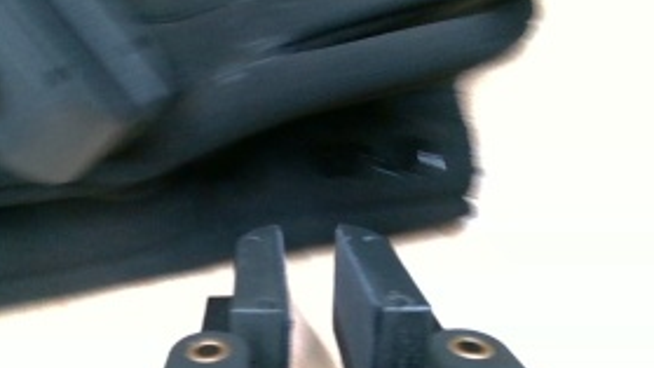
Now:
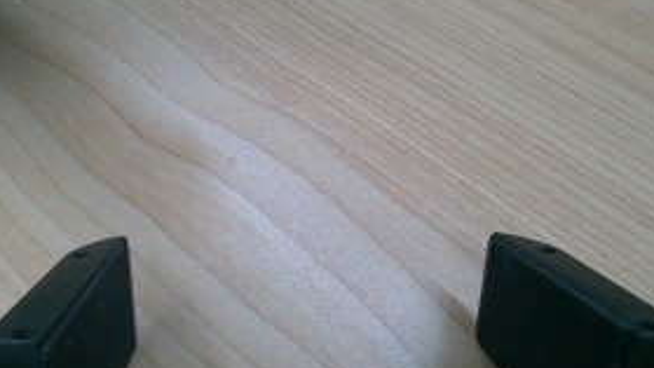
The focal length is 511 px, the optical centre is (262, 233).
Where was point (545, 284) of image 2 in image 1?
on the gripper
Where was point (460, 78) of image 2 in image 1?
out of view
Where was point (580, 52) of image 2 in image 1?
out of view
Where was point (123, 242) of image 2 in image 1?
on the gripper
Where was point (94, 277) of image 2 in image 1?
on the gripper
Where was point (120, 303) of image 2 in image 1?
on the gripper
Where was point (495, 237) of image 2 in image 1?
on the gripper
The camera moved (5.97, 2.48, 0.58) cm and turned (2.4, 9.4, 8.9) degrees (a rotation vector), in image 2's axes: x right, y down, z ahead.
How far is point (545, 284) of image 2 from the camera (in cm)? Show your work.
Same point in image 1: it moves with the camera, so can't triangulate
Depth ≈ 7.5 cm
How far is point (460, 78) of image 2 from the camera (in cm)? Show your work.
Same point in image 1: out of view, so can't triangulate
Depth ≈ 14.4 cm
